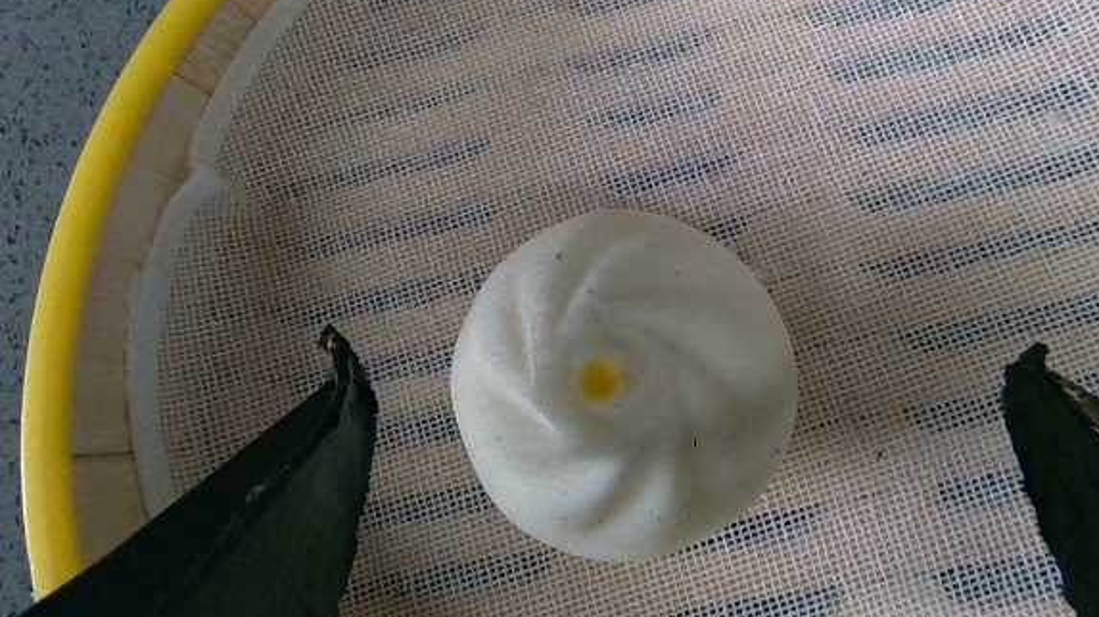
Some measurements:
[request] What's the range from the camera to the bun at [626, 411]?
[reply] About 109 mm
[request] How broad is the bun at [626, 411]?
[reply] About 55 mm
